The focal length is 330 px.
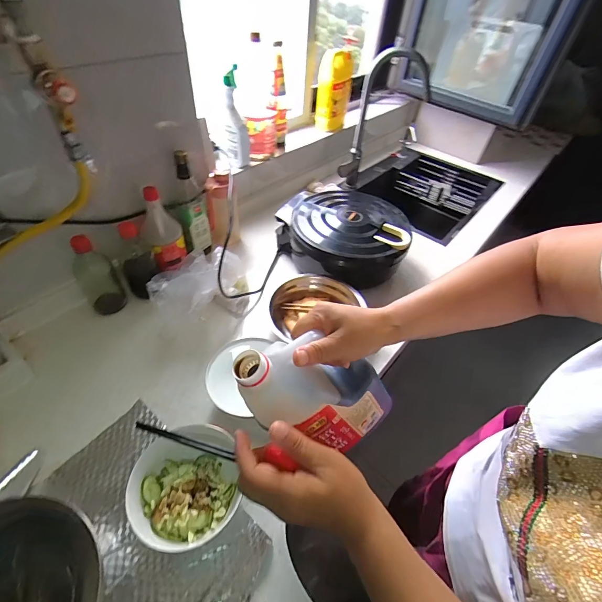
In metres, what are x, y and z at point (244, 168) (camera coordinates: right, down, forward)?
(-0.165, -0.385, 0.965)

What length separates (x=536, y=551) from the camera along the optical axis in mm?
219

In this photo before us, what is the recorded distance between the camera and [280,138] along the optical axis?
102.5 centimetres

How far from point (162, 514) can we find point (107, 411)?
0.294 m

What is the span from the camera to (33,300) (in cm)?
68.4

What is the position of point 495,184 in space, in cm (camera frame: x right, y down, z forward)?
(73.5, -43.8, 125.9)

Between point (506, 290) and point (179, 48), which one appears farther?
point (179, 48)

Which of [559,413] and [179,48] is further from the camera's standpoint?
[179,48]

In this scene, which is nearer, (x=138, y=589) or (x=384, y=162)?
(x=138, y=589)

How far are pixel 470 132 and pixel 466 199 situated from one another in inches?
13.73

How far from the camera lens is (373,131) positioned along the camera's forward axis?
4.381ft

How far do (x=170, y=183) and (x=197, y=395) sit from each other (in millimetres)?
512

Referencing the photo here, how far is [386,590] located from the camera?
0.273 m

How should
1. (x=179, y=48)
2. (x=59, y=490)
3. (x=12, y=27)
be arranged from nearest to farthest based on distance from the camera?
(x=12, y=27) < (x=59, y=490) < (x=179, y=48)

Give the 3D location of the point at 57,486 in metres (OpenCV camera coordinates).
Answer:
(-0.360, 0.274, 0.494)

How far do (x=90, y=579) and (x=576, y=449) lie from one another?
1.674ft

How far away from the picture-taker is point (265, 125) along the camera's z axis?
2.917 feet

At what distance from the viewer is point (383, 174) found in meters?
1.273

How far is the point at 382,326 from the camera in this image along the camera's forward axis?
0.353m

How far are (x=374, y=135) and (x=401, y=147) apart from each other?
0.129 m

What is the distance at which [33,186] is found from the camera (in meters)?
0.867

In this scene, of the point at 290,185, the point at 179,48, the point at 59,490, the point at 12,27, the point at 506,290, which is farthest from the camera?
the point at 290,185

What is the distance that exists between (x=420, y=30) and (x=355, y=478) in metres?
2.727
